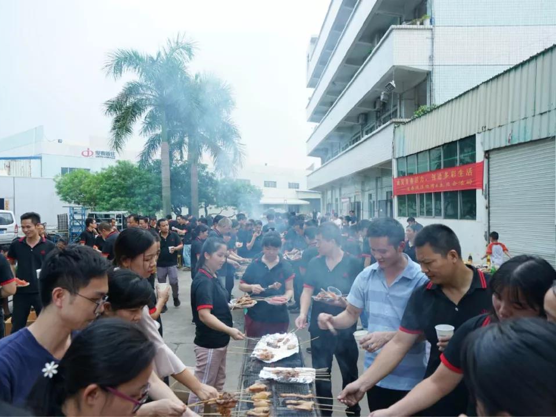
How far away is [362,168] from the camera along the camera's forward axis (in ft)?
60.4

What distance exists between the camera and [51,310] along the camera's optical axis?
180cm

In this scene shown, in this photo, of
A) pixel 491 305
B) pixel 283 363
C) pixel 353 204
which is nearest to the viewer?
pixel 491 305

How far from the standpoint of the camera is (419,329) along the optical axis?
263cm

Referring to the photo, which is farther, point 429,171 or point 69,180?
point 69,180

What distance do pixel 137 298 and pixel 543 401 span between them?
194 cm

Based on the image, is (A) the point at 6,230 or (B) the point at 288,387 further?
(A) the point at 6,230

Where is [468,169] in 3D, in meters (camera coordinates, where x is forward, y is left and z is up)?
(10.72, -5.08, 1.04)

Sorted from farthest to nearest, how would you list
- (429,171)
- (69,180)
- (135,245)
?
(69,180) → (429,171) → (135,245)

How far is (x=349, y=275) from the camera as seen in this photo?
4368mm

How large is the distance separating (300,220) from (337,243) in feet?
22.4

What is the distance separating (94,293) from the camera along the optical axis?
73.8 inches

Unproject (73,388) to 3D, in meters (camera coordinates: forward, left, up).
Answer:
(1.39, 0.73, -0.64)

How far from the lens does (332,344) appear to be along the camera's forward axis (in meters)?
4.19

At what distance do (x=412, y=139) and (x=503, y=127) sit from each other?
4.50 metres

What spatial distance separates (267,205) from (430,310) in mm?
52092

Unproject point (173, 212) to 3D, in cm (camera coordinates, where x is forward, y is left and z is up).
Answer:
(2793, 744, -27)

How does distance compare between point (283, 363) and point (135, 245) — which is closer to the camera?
point (135, 245)

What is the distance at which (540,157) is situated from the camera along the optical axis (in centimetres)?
823

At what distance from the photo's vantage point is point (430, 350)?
2.92 m

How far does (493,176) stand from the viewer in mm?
9888

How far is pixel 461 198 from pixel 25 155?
47743 mm

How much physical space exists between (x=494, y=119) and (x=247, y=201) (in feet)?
93.0
